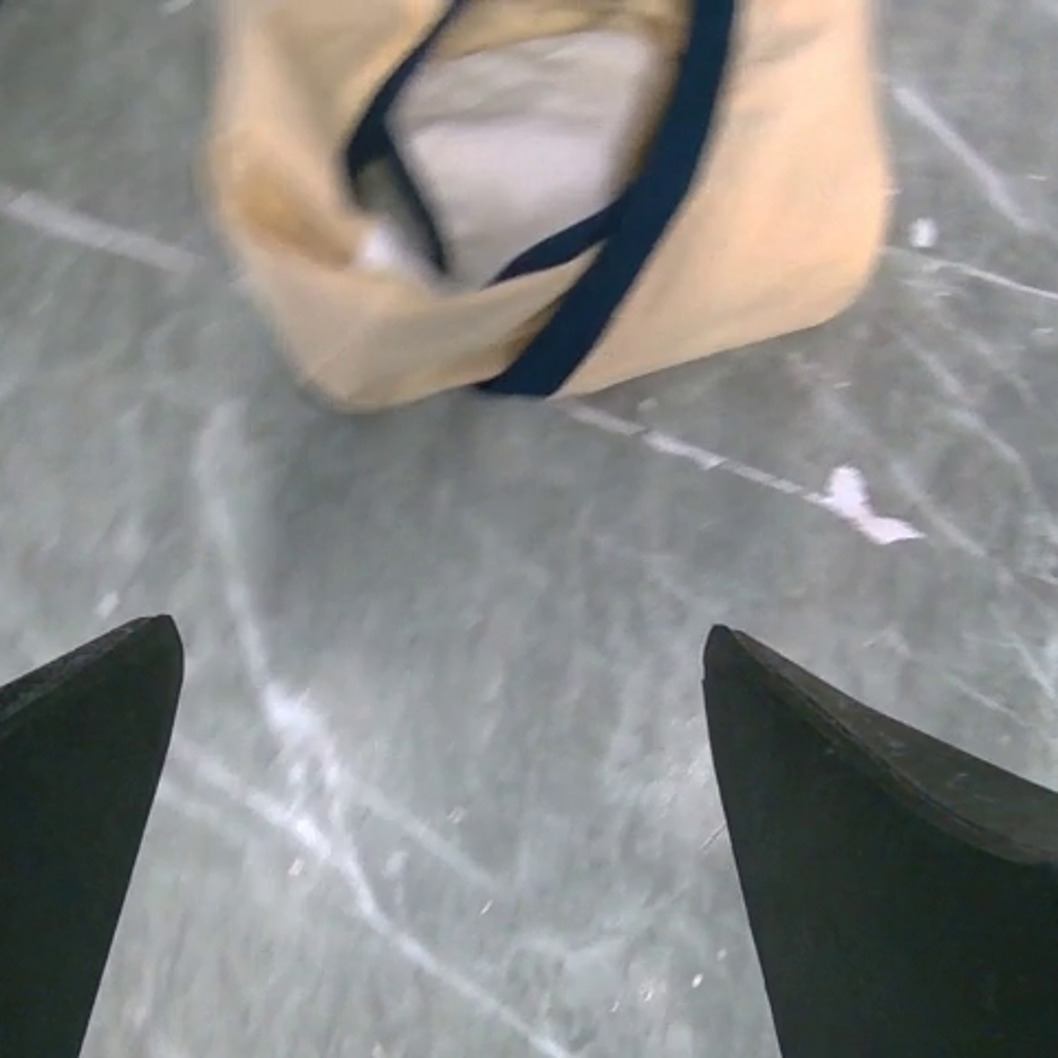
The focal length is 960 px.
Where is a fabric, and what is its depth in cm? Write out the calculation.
Pixel: (547, 192)
Opposite edges: (212, 203), (887, 203)
Size in pixels = 887 − 212 = 675 px
True size ≈ 16.8 cm
Distance from the camera = focal length × true size / size in pixels = 960 × 16.8 / 675 = 23.9 cm
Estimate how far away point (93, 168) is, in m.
0.272
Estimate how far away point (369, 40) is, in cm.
25.1
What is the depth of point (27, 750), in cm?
10.0
